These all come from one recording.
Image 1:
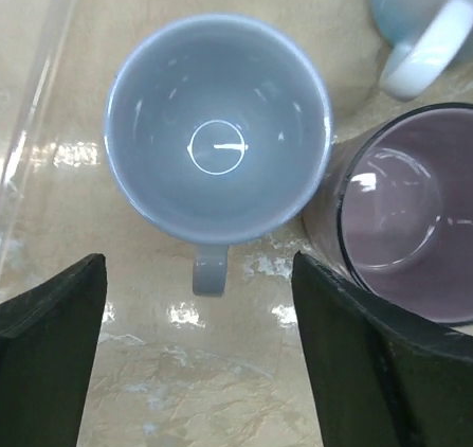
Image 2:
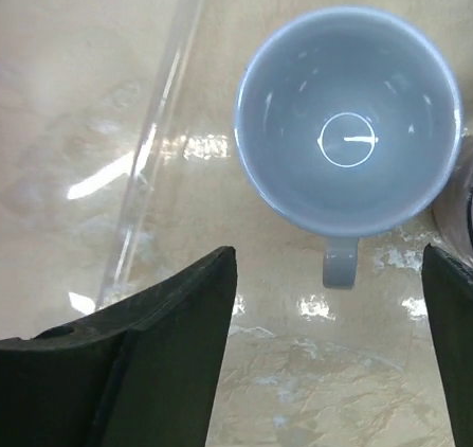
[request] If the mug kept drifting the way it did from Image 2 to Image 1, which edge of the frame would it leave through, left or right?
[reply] left
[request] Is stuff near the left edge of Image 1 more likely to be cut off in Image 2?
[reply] no
